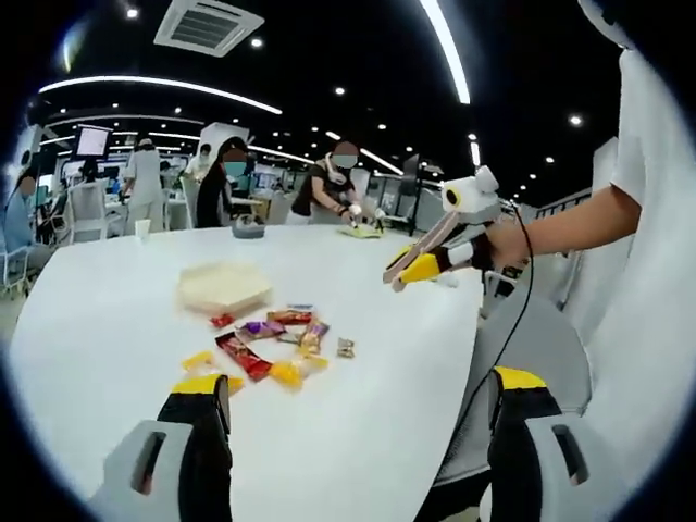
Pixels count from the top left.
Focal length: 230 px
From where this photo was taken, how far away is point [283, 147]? about 5032 mm
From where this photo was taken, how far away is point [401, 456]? about 179 mm
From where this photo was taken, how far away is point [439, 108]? about 2919 mm
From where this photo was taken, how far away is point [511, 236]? about 283 mm
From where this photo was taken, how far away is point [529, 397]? about 64 mm
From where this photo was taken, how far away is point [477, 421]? about 231 mm
